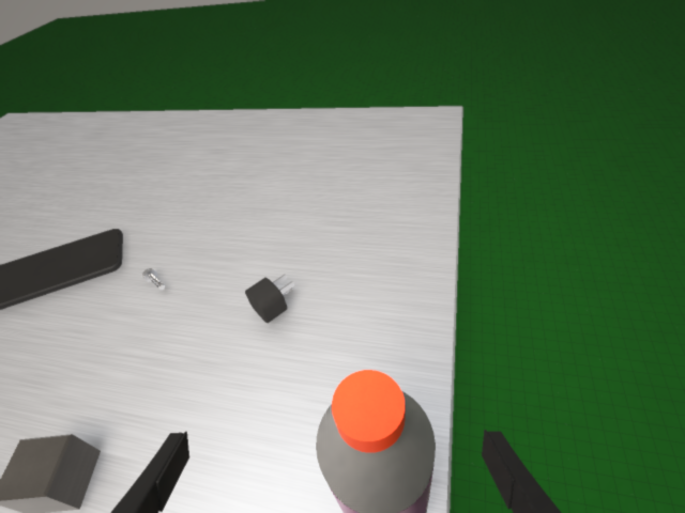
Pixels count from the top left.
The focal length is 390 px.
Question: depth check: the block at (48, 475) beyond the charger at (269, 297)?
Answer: No

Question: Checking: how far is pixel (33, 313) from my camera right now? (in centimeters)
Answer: 41.5 centimeters

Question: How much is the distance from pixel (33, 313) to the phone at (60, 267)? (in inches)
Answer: 2.3 inches

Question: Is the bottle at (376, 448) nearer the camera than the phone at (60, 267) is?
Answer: Yes

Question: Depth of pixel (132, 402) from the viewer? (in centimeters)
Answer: 32.9 centimeters

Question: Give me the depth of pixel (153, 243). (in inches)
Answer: 18.6 inches

